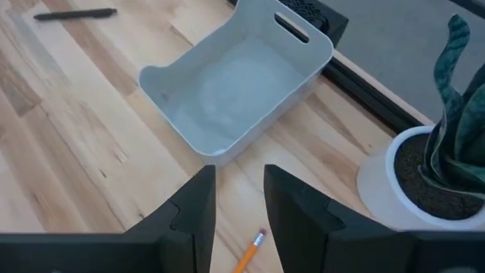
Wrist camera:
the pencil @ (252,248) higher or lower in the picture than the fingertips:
lower
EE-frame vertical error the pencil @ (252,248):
down by 178 millimeters
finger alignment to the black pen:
left by 193 millimeters, then up by 71 millimeters
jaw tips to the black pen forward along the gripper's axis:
399 millimeters
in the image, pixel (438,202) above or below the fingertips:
below
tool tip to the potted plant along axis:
121 millimeters
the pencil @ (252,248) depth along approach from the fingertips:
144 millimeters
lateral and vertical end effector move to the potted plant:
right by 178 millimeters, then down by 74 millimeters
